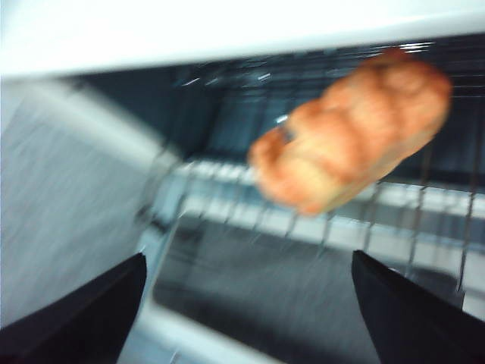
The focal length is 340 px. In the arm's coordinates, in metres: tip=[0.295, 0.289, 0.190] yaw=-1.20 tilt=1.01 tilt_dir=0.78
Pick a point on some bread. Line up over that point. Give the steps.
Bread: at (356, 129)
Going straight down, the gripper lands at: (367, 320)
Offset right in the picture ≈ 0.039 m (as if seen from straight overhead; perspective puts the point's pixel left of the landing spot)
Offset up in the picture ≈ 0.069 m
Picture right, in the arm's axes = (cos(yaw), sin(yaw)) = (cos(-1.20), sin(-1.20)) = (0.362, -0.932)
Picture up, in the arm's axes = (-sin(yaw), cos(yaw)) = (0.932, 0.362)
Move = offset right * picture right + offset up * picture up = 0.039 * (0.362, -0.932) + 0.069 * (0.932, 0.362) = (0.078, -0.011) m
New position = tip + move = (0.295, 0.289) + (0.078, -0.011) = (0.373, 0.278) m
Length of the move = sqrt(0.078^2 + (-0.011)^2) = 0.079 m
Lined up before moving (within 0.02 m)? 0.079 >= 0.02, so no
